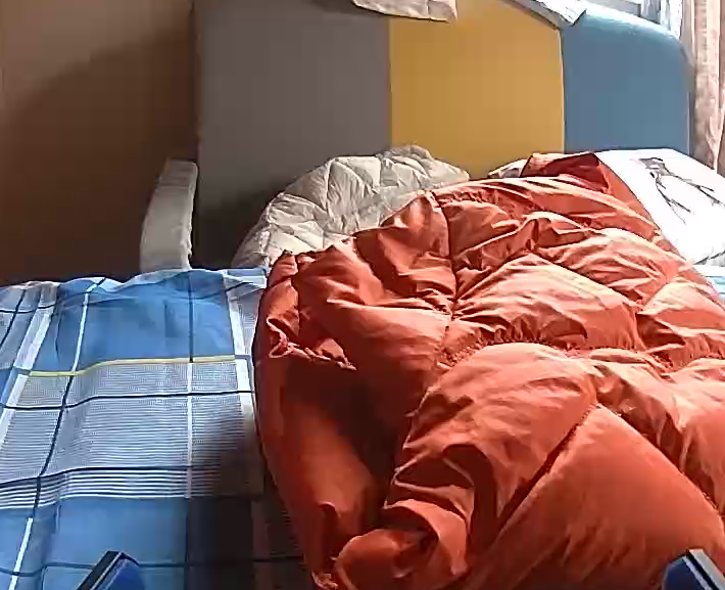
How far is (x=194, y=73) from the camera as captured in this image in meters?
1.103

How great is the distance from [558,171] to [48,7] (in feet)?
4.244

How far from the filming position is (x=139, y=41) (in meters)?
1.286

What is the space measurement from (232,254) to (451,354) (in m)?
0.941

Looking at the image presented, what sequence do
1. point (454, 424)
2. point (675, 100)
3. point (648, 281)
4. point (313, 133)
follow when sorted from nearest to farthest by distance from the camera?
point (454, 424) < point (648, 281) < point (313, 133) < point (675, 100)

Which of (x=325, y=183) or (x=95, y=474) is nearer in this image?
(x=95, y=474)

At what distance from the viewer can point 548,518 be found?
190 millimetres

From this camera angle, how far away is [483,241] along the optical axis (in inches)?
13.34

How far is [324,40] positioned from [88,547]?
41.28 inches

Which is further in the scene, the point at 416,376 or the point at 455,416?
the point at 416,376

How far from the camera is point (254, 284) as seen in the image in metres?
0.571

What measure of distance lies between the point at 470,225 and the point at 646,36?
4.079 feet

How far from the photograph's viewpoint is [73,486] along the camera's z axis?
31.9 cm

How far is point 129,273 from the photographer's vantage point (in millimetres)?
1460

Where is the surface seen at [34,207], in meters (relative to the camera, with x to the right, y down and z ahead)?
(-0.785, -0.232, 1.368)

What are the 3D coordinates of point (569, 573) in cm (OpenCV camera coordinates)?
(6.8, 9.0, 18.5)

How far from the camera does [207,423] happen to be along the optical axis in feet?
1.251

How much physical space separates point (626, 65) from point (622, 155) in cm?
34.6

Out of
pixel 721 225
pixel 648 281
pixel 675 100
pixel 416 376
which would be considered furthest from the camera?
pixel 675 100

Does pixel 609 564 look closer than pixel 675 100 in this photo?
Yes

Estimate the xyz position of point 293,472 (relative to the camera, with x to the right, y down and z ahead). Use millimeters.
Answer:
(-29, 72, 250)

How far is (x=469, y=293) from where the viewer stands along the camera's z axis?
305 millimetres

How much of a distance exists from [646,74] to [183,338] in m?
1.247
